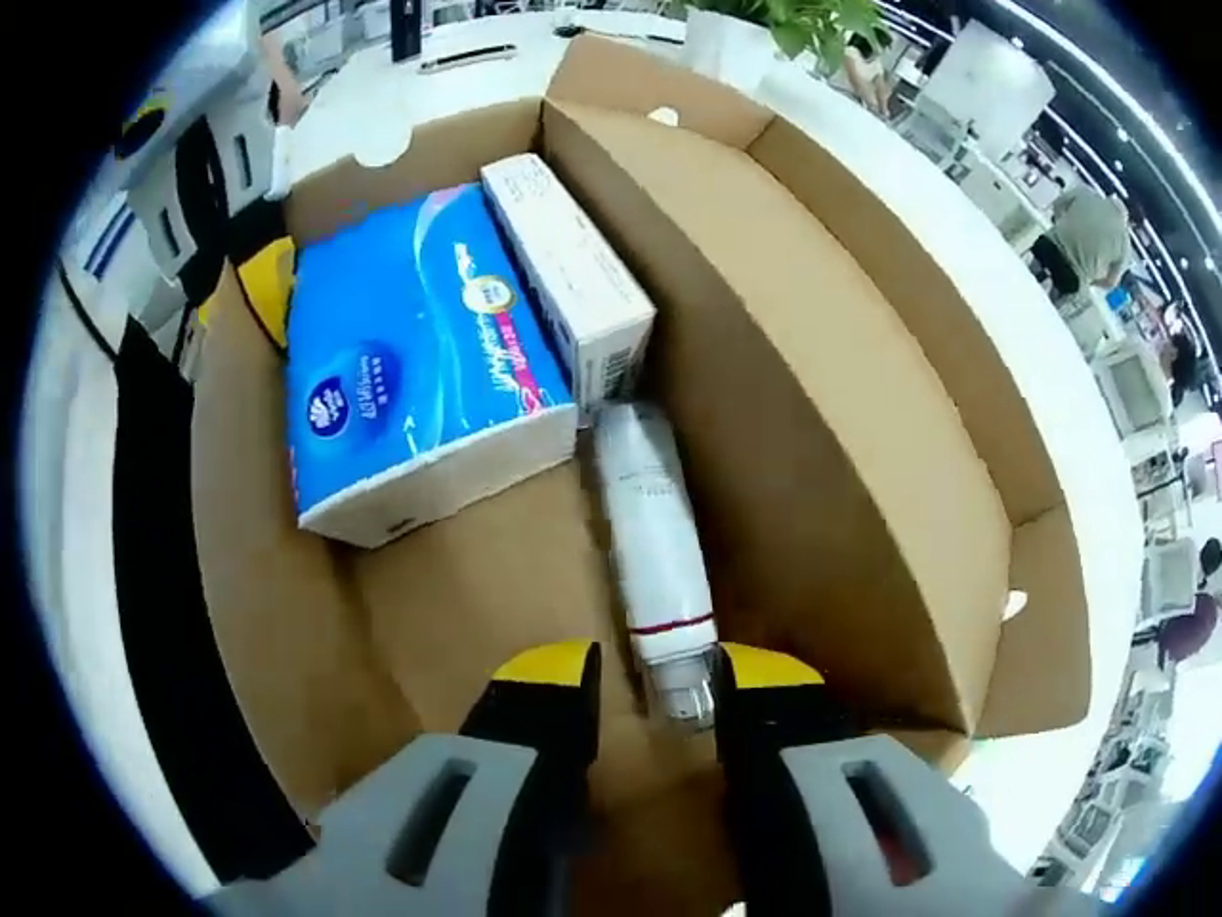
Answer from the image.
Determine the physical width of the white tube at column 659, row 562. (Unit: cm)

The white tube at column 659, row 562: about 2.7 centimetres.

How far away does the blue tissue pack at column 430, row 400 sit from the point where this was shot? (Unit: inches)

The blue tissue pack at column 430, row 400 sits about 3.9 inches away.

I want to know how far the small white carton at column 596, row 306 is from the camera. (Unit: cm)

11.1 centimetres, roughly.

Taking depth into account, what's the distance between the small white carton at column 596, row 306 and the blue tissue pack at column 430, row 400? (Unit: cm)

Somewhere around 5.5 centimetres.

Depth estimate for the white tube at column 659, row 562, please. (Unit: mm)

Depth: 123 millimetres.

